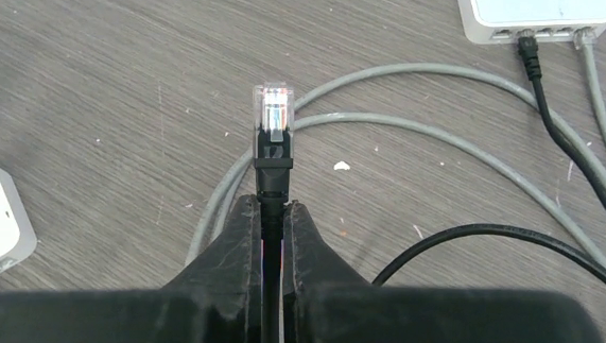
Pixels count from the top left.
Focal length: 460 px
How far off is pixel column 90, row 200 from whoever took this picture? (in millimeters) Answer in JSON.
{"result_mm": 302}

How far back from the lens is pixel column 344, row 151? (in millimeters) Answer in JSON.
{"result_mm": 315}

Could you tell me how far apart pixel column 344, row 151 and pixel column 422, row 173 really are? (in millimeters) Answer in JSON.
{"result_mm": 54}

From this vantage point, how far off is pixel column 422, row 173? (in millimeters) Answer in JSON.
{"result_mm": 311}

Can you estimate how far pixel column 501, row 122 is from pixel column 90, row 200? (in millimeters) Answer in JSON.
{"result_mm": 286}

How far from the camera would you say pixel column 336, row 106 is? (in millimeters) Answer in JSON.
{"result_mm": 327}

